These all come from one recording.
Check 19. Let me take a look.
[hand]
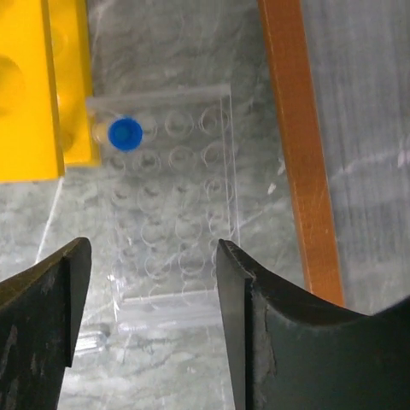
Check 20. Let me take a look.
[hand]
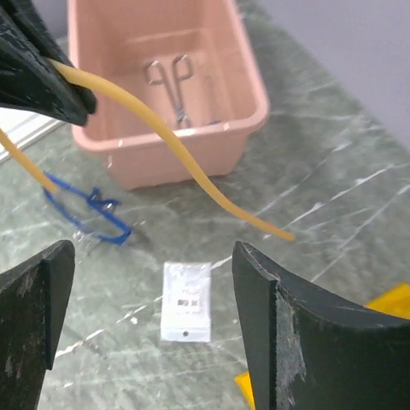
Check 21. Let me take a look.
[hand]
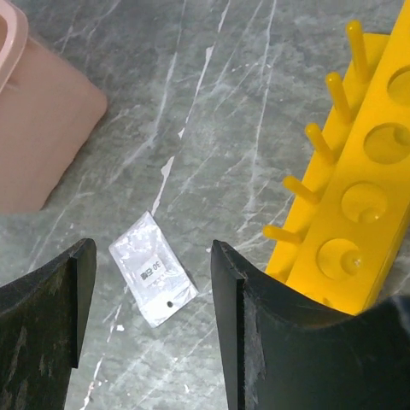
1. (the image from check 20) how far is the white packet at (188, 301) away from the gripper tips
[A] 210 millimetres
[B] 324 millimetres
B
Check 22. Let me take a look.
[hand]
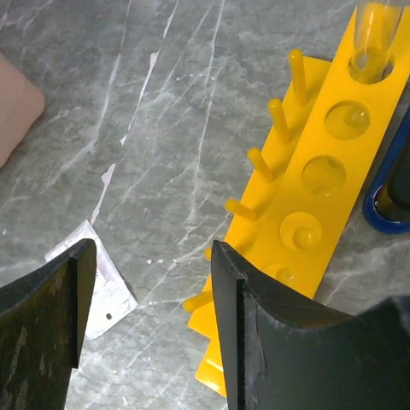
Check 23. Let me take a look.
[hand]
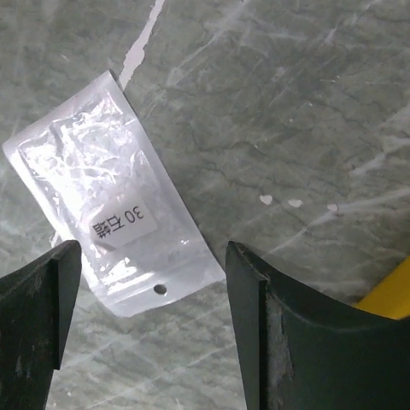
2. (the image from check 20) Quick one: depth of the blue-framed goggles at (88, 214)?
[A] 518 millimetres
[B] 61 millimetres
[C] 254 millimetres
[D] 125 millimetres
A
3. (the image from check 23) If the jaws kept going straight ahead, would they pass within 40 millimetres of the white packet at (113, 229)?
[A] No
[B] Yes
B
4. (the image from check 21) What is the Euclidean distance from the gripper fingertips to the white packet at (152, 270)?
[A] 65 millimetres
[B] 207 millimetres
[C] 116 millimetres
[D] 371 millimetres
B
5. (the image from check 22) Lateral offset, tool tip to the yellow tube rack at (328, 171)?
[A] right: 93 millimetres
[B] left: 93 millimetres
A
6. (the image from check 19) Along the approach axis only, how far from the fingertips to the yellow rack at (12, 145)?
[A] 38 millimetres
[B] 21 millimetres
B
